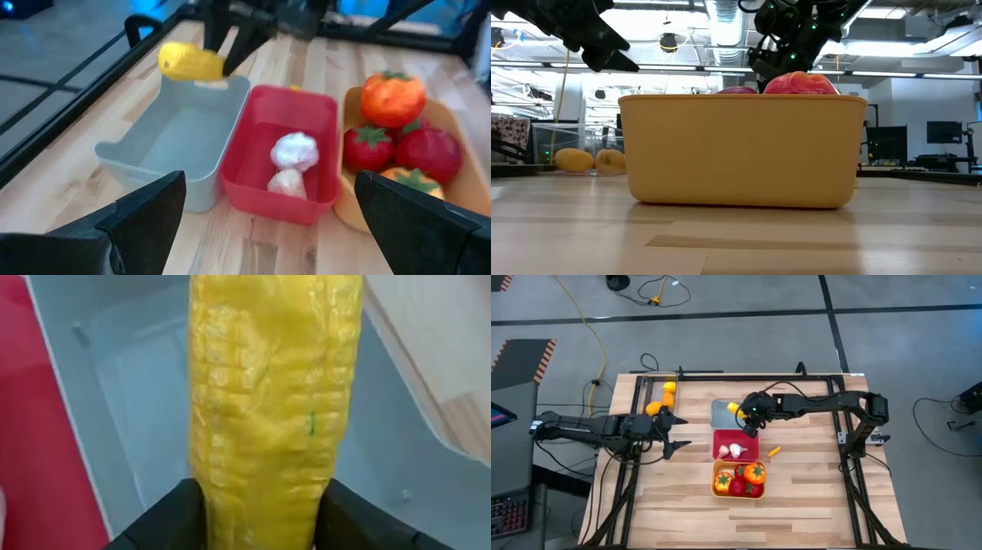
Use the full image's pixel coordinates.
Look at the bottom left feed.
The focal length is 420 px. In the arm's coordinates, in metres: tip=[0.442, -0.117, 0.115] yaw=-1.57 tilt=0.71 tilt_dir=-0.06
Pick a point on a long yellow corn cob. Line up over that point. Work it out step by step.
Long yellow corn cob: at (275, 373)
Where the gripper would land: (258, 499)
Error right in the image ≈ 0.000 m
Error up in the image ≈ 0.019 m
Image right, in the arm's axes = (cos(yaw), sin(yaw)) = (cos(-1.57), sin(-1.57)) = (0.001, -1.000)
Image up, in the arm's axes = (-sin(yaw), cos(yaw)) = (1.000, 0.001)
Move = error right × image right + error up × image up = 0.000 × (0.001, -1.000) + 0.019 × (1.000, 0.001) = (0.019, 0.000) m
New position = tip + move = (0.442, -0.117) + (0.019, 0.000) = (0.461, -0.117) m
Distance to move = √(0.019² + 0.000²) = 0.019 m
Lined up before moving (within 0.02 m)? 0.019 < 0.02, so yes
